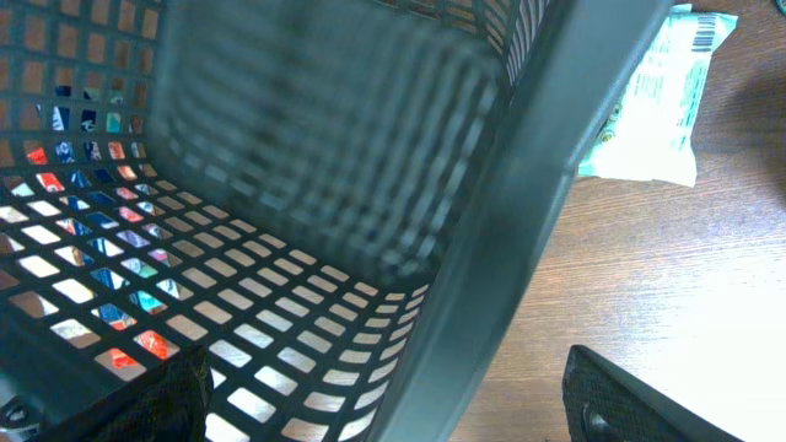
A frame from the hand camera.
required lateral move for the basket at (287, 161) = left
the basket at (287, 161) along-axis offset from the gripper tips (meters) = 0.314
